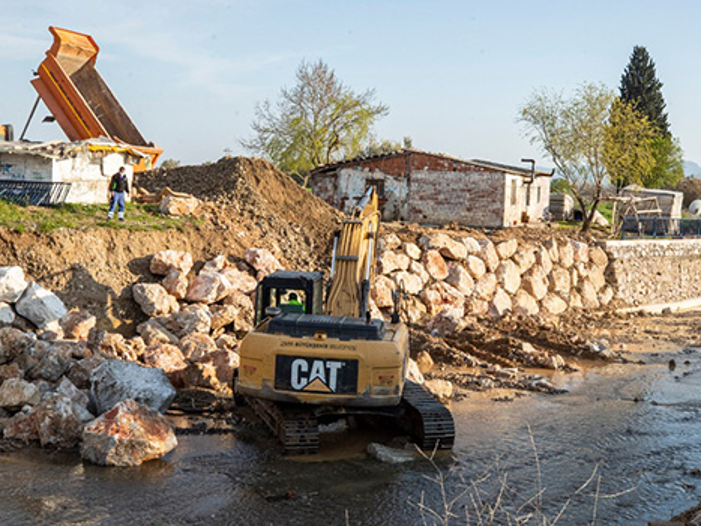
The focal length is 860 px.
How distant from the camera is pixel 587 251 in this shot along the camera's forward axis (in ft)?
87.5

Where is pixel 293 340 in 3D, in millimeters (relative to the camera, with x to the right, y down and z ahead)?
(-723, 978, 10888)

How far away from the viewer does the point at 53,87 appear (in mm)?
20775

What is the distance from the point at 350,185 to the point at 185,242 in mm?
13687

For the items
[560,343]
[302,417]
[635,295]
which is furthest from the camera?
[635,295]

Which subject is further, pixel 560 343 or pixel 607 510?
pixel 560 343

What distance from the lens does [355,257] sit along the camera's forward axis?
13.6 m

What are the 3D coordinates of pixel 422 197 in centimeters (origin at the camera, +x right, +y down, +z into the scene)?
(250, -227, 2994)

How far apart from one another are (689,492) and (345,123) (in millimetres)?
41523

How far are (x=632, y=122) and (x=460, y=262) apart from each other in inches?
791

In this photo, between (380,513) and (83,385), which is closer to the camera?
(380,513)

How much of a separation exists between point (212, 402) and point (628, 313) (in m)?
17.1

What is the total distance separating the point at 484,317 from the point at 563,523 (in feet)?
41.8

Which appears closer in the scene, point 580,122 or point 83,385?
point 83,385

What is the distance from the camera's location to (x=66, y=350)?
13096 millimetres

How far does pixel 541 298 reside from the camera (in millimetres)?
24088

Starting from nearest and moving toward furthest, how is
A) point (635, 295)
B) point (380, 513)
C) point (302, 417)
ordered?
1. point (380, 513)
2. point (302, 417)
3. point (635, 295)

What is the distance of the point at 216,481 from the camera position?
1015 centimetres

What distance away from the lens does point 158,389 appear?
1250 cm

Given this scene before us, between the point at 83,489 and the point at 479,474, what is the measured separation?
15.6 ft

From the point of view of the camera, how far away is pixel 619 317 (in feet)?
84.2

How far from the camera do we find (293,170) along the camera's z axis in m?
49.4

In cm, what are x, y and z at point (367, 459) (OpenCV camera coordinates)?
(22, 258, 1136)
